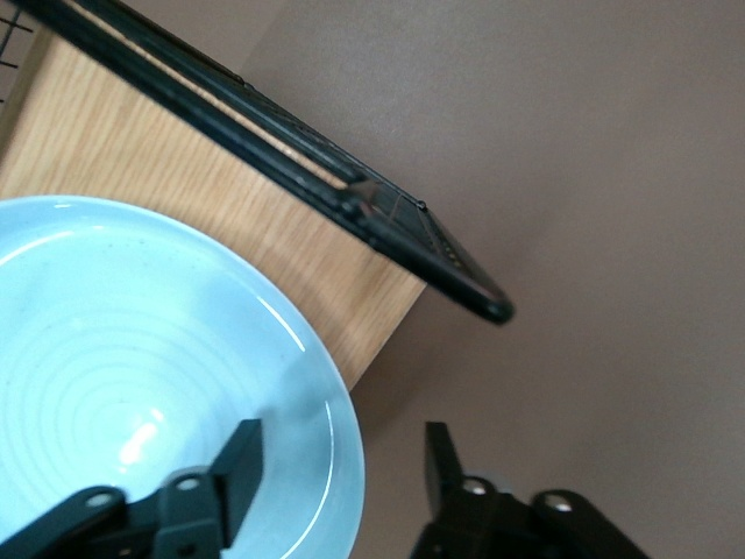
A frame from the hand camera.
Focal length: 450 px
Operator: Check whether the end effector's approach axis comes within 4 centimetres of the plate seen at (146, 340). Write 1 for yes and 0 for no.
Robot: 0
